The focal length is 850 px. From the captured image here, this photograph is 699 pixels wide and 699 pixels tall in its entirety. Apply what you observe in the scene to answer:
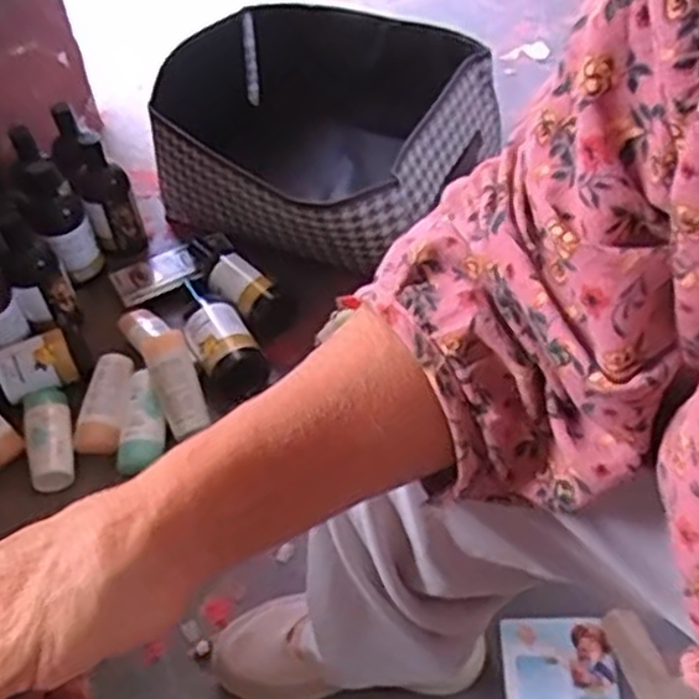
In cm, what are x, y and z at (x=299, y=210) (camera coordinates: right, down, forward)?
(-5.8, -16.1, 96.9)

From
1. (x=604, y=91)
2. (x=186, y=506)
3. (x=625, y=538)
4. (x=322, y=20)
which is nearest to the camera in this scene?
(x=604, y=91)

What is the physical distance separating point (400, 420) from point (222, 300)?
2.278 feet

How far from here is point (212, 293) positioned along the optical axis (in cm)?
104.0

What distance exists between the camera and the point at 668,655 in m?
0.723

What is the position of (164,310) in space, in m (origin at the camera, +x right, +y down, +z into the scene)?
(-0.230, -0.049, 1.049)

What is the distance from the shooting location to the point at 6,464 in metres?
0.929

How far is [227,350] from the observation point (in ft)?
3.141

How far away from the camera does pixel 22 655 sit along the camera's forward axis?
0.264 metres

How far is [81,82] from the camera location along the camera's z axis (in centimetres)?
128.5

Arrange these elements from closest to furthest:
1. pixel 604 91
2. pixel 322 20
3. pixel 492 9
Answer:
pixel 604 91 < pixel 322 20 < pixel 492 9

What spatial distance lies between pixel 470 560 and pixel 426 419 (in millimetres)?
154

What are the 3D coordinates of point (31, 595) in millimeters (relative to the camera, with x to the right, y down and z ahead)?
(-99, 77, 269)

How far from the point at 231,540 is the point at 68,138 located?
36.42 inches

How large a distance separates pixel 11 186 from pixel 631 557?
2.992 feet

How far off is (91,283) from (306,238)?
0.293 m

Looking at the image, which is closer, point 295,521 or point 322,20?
point 295,521

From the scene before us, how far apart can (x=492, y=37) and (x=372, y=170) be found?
0.498 meters

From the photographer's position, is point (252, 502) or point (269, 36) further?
point (269, 36)

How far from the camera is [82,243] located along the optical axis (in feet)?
3.555

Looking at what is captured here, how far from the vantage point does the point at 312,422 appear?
0.323 metres

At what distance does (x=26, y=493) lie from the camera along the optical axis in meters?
0.925
